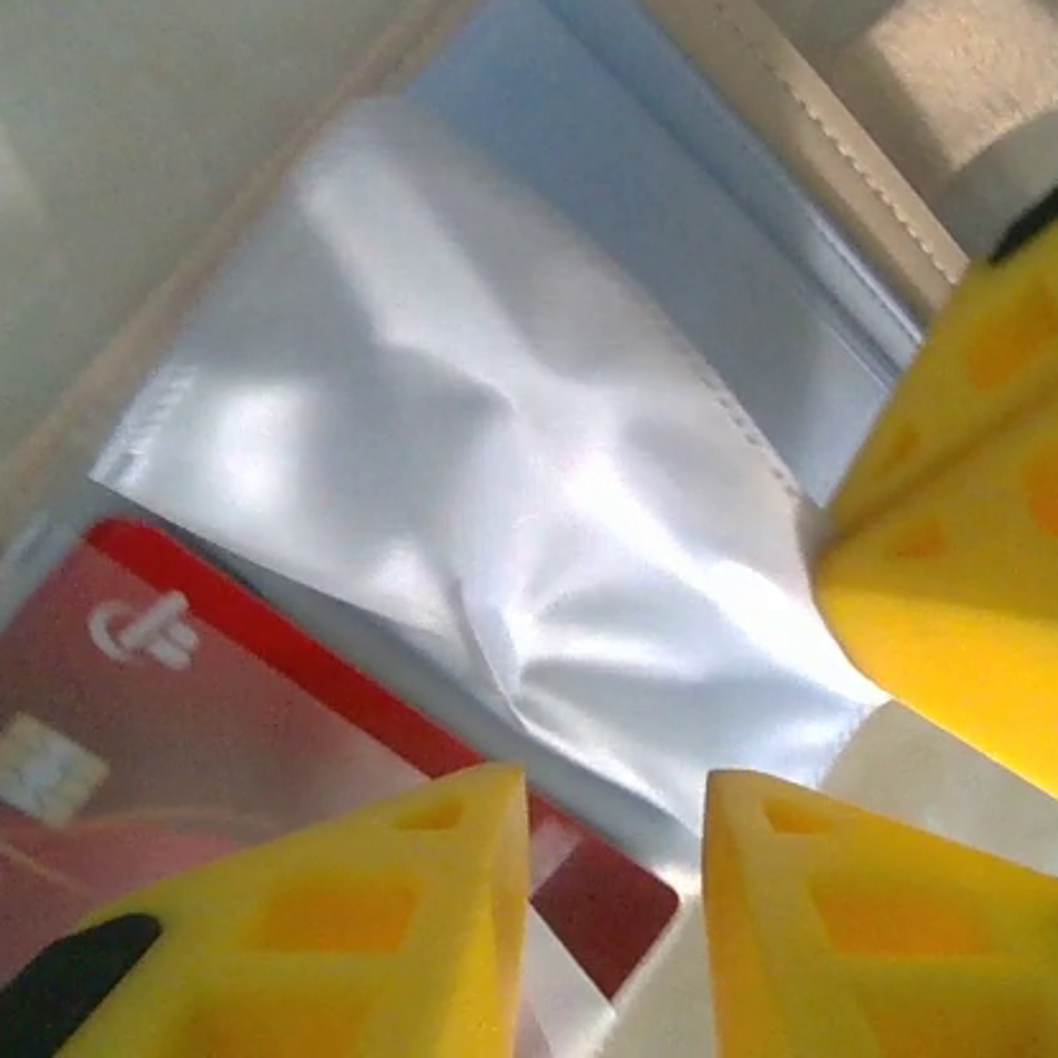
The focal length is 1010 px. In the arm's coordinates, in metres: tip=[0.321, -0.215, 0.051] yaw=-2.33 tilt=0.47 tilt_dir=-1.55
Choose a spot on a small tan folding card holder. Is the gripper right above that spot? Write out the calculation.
Small tan folding card holder: pixel (758, 65)
Going straight down, the gripper lands at: (533, 708)
Gap right in the picture ≈ 0.031 m
Gap up in the picture ≈ 0.078 m
Picture right, in the arm's axes = (cos(yaw), sin(yaw)) = (cos(-2.33), sin(-2.33)) = (-0.688, -0.725)
Picture up, in the arm's axes = (-sin(yaw), cos(yaw)) = (0.725, -0.688)
Move = gap right * picture right + gap up * picture up = 0.031 * (-0.688, -0.725) + 0.078 * (0.725, -0.688) = (0.035, -0.076) m
New position = tip + move = (0.321, -0.215) + (0.035, -0.076) = (0.356, -0.291) m
Distance to move = sqrt(0.035^2 + (-0.076)^2) = 0.084 m
Lined up (within 0.02 m)? 0.084 >= 0.02, so no
